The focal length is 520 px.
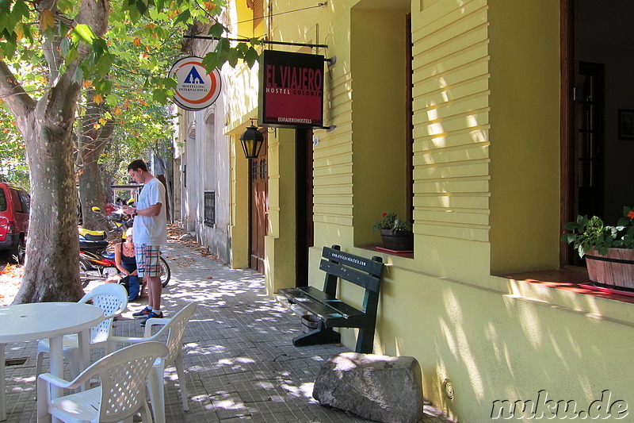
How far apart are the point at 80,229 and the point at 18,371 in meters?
5.70

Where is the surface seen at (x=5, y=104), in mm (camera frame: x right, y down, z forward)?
(-4358, -1499, 7324)

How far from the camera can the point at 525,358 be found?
307cm

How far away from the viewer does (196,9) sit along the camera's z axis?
791cm

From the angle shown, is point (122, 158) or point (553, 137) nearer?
point (553, 137)

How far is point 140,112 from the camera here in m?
14.5

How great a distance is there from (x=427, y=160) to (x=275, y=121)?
6.60ft

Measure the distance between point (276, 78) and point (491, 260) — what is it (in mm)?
3107

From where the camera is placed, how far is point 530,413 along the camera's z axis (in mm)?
3031

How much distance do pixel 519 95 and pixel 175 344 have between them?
292cm

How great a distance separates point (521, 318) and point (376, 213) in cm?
250

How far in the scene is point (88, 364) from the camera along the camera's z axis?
3.80 metres

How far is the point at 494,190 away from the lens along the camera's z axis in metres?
3.44

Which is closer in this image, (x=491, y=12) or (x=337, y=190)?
(x=491, y=12)

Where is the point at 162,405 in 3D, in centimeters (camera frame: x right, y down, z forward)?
(-105, 131, 355)

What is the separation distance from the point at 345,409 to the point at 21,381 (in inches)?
113

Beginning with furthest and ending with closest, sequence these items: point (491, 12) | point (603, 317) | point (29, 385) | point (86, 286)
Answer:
1. point (86, 286)
2. point (29, 385)
3. point (491, 12)
4. point (603, 317)

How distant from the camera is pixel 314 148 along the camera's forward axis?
6.39m

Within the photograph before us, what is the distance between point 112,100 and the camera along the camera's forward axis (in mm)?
7742

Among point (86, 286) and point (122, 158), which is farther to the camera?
point (122, 158)

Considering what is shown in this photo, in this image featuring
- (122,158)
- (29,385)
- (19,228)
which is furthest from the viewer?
(122,158)

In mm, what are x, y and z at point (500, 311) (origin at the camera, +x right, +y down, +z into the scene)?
(1142, 622, 3254)

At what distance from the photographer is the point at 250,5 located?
35.5 ft
